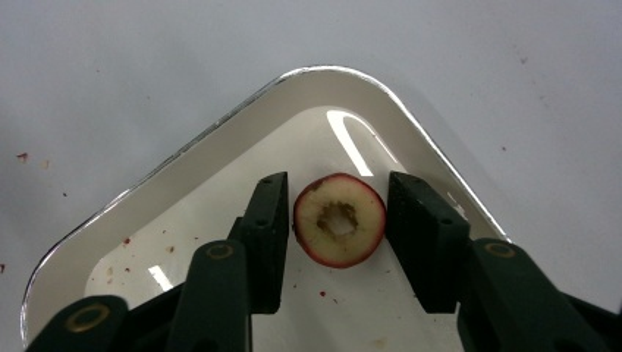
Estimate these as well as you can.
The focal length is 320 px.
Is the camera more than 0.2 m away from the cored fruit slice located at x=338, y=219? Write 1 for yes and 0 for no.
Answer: 0
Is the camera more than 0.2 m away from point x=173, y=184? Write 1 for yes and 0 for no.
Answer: 0
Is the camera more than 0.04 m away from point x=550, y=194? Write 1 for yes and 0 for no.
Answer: 1
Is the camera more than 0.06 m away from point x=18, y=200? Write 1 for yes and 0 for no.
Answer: 1
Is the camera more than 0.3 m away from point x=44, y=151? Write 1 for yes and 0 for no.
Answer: 0
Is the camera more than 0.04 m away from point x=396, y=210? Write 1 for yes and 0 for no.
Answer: 1
